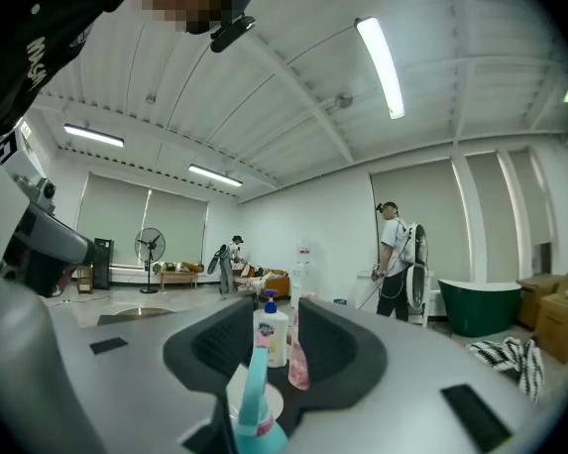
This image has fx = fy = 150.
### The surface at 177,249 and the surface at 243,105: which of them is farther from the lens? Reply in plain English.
Probably the surface at 177,249.

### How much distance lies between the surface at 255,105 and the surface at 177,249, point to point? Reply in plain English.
I get 12.9 ft.

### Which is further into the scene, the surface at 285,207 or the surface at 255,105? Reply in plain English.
That would be the surface at 285,207.

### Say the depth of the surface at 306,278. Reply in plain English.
The camera is 8.8 ft from the surface at 306,278.

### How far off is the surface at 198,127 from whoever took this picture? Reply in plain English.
Somewhere near 6.2 ft.

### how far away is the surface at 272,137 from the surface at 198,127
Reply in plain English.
It comes to 3.9 ft.

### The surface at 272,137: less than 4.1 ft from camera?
No.

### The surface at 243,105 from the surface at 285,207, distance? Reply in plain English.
Somewhere around 8.0 ft.

